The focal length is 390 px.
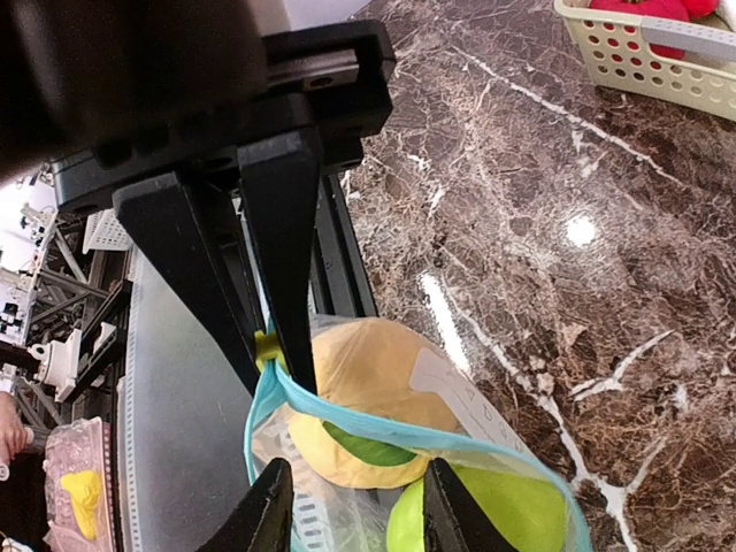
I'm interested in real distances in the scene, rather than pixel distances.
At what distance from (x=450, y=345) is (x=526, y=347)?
0.054 m

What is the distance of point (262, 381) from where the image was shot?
10.5cm

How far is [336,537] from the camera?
254 mm

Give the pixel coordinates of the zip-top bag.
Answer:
(460, 403)

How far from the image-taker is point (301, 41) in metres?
0.083

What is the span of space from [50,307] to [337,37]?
3.682m

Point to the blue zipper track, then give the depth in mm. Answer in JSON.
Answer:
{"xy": [381, 428], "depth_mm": 103}

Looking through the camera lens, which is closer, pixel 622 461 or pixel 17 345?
pixel 622 461

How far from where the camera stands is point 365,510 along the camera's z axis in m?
0.250

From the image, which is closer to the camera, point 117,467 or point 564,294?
point 564,294

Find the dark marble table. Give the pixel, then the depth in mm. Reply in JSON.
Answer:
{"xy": [552, 173], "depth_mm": 255}

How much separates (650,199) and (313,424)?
0.240 m

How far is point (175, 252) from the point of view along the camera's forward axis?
3.46 inches

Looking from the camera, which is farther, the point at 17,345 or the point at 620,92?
the point at 17,345

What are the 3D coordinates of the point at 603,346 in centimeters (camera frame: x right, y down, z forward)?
(14.5, 4.1, 19.9)

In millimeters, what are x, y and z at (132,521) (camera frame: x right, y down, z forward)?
(-334, 364, 442)

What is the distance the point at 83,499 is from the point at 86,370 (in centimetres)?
28.5

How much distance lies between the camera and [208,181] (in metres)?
0.103

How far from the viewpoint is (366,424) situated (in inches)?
4.01

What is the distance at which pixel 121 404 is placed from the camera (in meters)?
0.567
